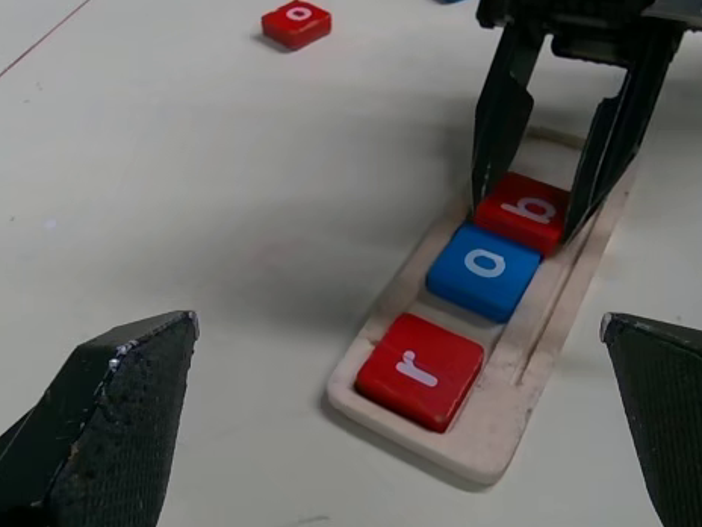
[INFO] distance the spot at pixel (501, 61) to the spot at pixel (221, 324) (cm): 15
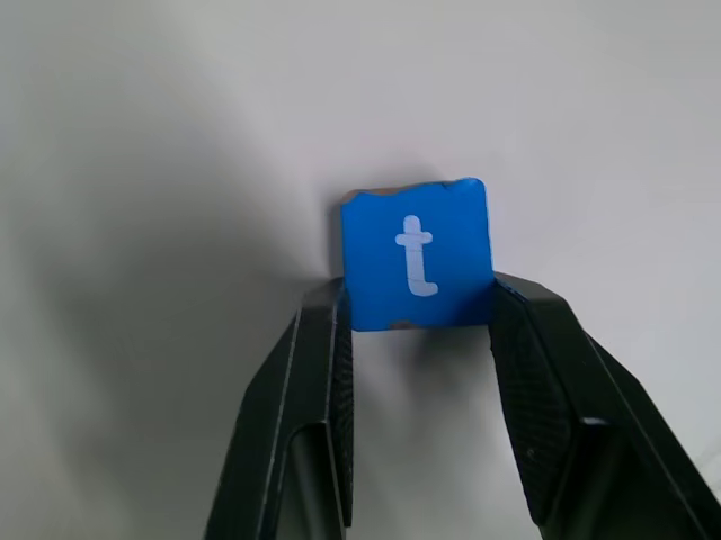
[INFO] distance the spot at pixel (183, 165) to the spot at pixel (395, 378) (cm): 7
